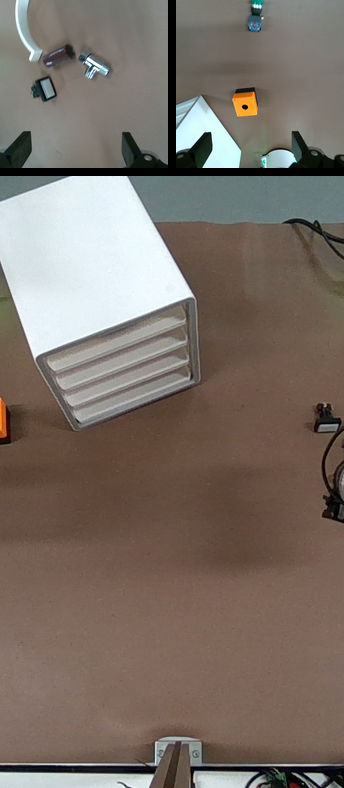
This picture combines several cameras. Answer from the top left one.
fingertips → the black white-faced button located at column 46, row 88: 19.1 cm.
Up or down in image to aim the jaws at the brown block located at column 58, row 56: Up.
measured fingertip distance to the chrome fitting located at column 95, row 64: 14.4 cm.
